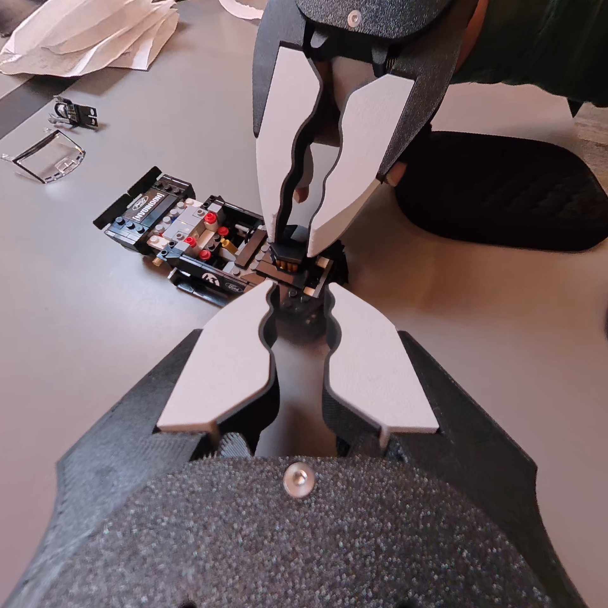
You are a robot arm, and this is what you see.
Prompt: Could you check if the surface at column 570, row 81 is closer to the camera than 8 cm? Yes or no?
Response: No.

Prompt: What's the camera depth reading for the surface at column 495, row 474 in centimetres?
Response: The surface at column 495, row 474 sits about 5.4 cm away.

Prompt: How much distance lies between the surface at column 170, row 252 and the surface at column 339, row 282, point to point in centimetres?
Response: About 11.4 cm apart.

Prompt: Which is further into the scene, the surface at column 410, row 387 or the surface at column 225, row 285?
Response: It's the surface at column 225, row 285.

